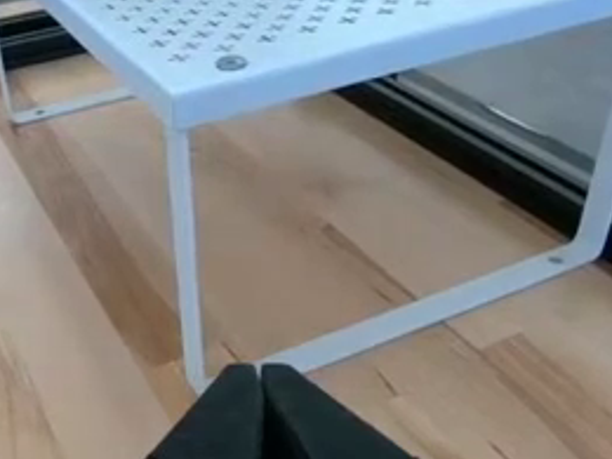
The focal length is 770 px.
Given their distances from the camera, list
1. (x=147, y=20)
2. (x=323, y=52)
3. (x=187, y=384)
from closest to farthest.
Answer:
(x=323, y=52) < (x=147, y=20) < (x=187, y=384)

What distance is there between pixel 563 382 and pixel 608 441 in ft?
0.103

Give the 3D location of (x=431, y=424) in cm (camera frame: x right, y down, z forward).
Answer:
(4.8, 7.6, 30.2)

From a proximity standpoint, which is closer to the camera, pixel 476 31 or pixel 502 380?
pixel 476 31

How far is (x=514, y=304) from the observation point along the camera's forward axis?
367mm

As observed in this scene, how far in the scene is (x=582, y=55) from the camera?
9.591 feet

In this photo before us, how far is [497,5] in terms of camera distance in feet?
0.940

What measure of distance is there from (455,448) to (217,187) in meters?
0.217

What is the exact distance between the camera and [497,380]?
32.5 centimetres

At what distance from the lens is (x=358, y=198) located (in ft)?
1.448

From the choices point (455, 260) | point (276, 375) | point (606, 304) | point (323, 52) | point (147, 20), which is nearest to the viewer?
point (276, 375)

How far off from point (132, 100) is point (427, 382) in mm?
327

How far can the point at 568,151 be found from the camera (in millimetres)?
445

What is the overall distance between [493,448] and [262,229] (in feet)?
0.564

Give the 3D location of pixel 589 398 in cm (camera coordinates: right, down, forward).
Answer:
(11.1, 6.8, 31.9)

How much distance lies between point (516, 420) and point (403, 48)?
5.86 inches

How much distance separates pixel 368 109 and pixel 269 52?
0.291 meters

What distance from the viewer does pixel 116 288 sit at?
366 mm

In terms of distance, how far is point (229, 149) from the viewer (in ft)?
1.599

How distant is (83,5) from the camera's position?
11.40 inches

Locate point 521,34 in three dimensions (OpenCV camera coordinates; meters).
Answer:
(0.076, -0.070, 0.293)

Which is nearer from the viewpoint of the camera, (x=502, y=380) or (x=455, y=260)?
(x=502, y=380)

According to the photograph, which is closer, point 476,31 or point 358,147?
point 476,31
